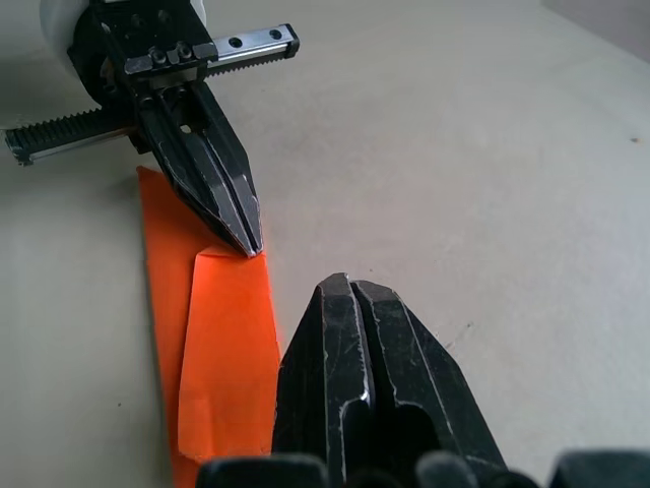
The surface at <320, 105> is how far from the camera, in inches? 8.0 inches
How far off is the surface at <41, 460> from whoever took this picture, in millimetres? 117 millimetres
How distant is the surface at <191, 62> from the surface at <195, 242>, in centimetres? 6.8 centimetres
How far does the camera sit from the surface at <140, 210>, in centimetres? 17.4 centimetres
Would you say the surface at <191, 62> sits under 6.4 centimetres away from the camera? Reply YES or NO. NO
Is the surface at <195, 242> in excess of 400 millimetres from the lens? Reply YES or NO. NO
